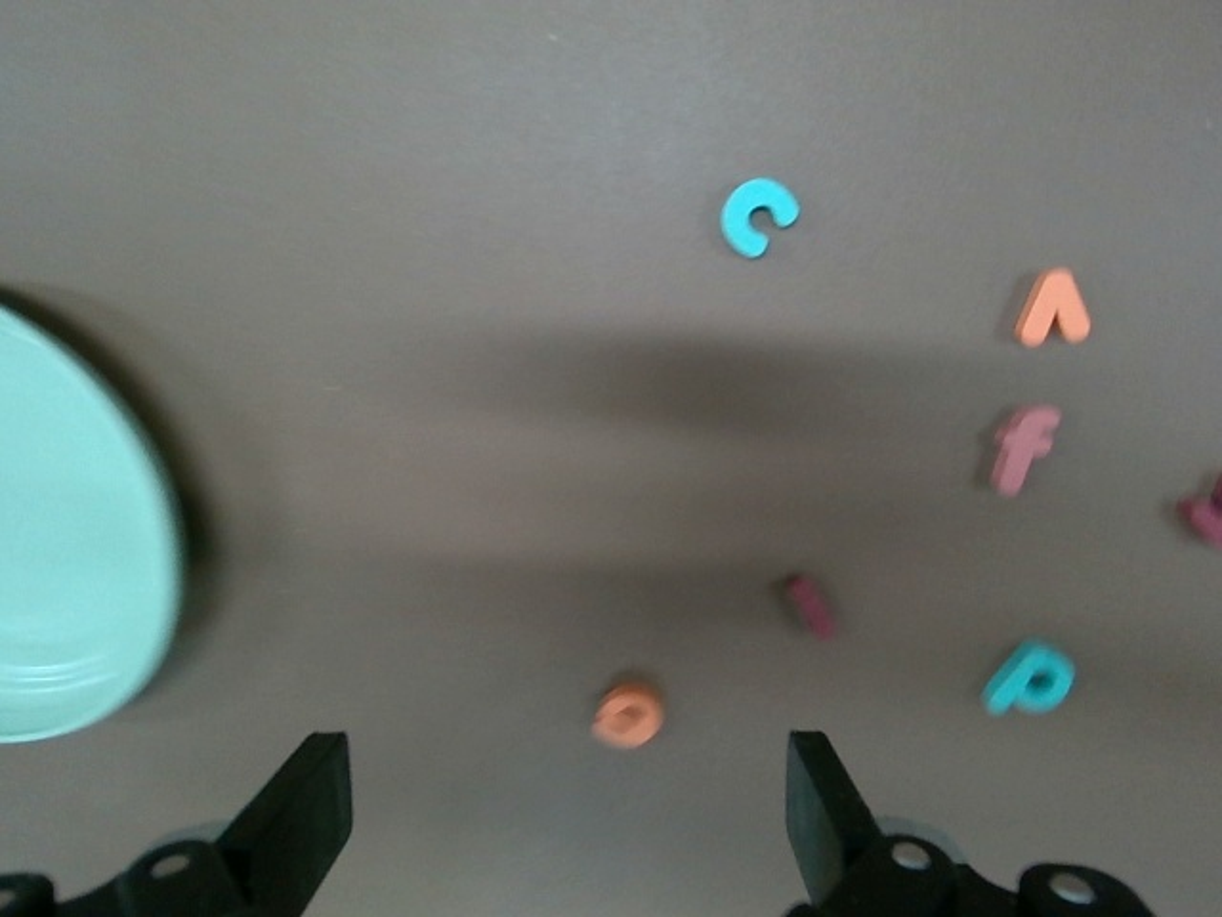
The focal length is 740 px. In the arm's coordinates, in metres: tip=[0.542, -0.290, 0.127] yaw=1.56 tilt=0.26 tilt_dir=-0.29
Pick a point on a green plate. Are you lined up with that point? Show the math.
Green plate: pixel (67, 554)
Spot straight below the gripper: (615, 509)
Gap right in the image: about -0.229 m
Gap up in the image: about -0.018 m
Image right, in the arm's axes = (cos(yaw), sin(yaw)) = (cos(1.56), sin(1.56)) = (0.011, 1.000)
Image up, in the arm's axes = (-sin(yaw), cos(yaw)) = (-1.000, 0.011)
Move = gap right * image right + gap up * image up = -0.229 * (0.011, 1.000) + (-0.018) * (-1.000, 0.011) = (0.015, -0.229) m
New position = tip + move = (0.542, -0.290) + (0.015, -0.229) = (0.557, -0.519) m
Length of the move = sqrt(0.015^2 + (-0.229)^2) = 0.229 m
Lined up (within 0.02 m)? 0.229 >= 0.02, so no
